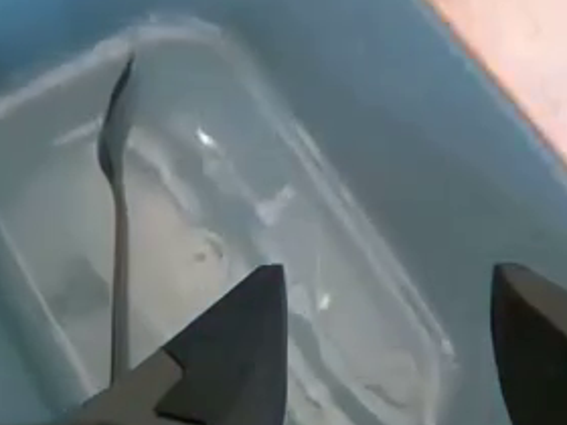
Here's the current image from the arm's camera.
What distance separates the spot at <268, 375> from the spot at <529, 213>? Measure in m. about 0.151 m
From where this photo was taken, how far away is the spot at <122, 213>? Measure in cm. about 28.8 cm
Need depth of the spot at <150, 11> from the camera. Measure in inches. about 12.1 in
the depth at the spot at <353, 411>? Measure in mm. about 268 mm
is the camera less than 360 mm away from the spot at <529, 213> yes
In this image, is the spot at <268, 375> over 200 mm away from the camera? no
